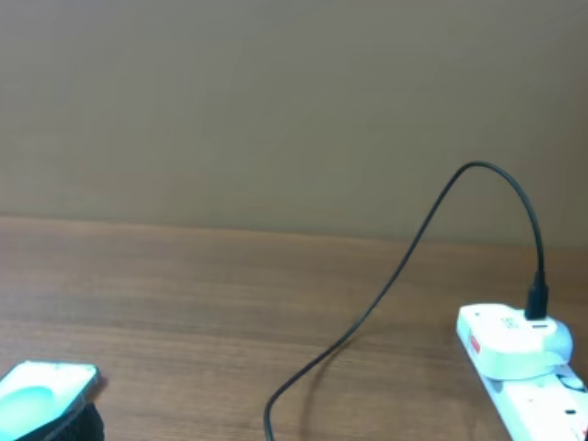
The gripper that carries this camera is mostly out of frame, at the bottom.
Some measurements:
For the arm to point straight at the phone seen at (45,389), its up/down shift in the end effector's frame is 16.9 cm down.
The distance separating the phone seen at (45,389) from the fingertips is 34.7 cm.
